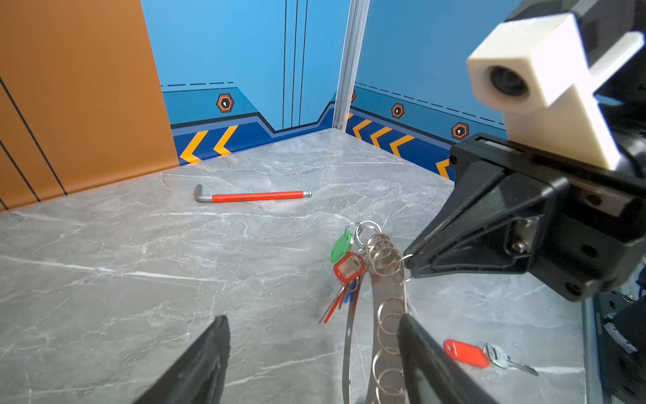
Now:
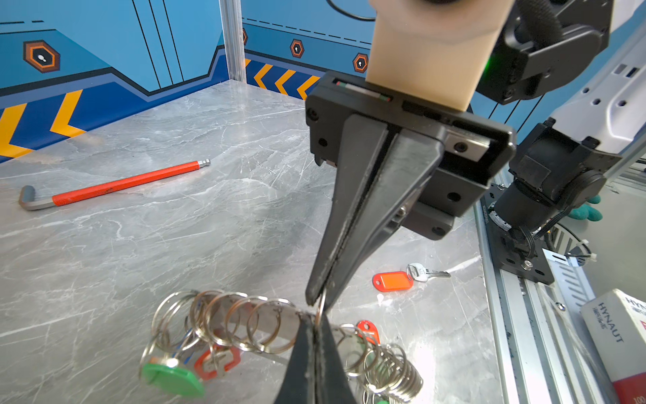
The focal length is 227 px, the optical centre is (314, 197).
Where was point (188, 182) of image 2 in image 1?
[293, 206]
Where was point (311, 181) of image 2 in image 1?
[393, 231]
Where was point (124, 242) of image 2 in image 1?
[248, 239]
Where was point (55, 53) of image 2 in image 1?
[232, 101]
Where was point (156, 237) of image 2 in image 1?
[268, 243]
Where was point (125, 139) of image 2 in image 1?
[255, 163]
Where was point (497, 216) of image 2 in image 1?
[617, 331]
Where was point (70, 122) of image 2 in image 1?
[225, 145]
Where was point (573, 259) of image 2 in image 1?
out of view
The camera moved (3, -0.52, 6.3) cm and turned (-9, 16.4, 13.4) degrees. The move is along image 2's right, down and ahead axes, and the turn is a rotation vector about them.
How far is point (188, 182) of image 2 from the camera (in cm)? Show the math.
In image 1: (293, 206)
Lens distortion: small
Without the rotation = (293, 206) rotated by (9, -16.4, -13.4) degrees = (223, 183)
Parallax in x = 223 - 188 = 35 px
Pixels from centre = 223 - 314 = -91 px
Depth = (focal length * move right - pixels from centre * move ahead) / parallax = (227 * 3 - (-91) * 6.3) / 35 = (681 - (-573.3)) / 35 = 1254.3 / 35 = 35.8 cm
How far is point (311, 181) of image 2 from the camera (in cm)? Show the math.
In image 1: (393, 231)
Lens distortion: small
Without the rotation = (393, 231) rotated by (9, -16.4, -13.4) degrees = (326, 184)
Parallax in x = 326 - 311 = 15 px
Pixels from centre = 326 - 314 = 12 px
Depth = (focal length * move right - pixels from centre * move ahead) / parallax = (227 * 3 - 12 * 6.3) / 15 = (681 - 75.6) / 15 = 605.4 / 15 = 40.4 cm
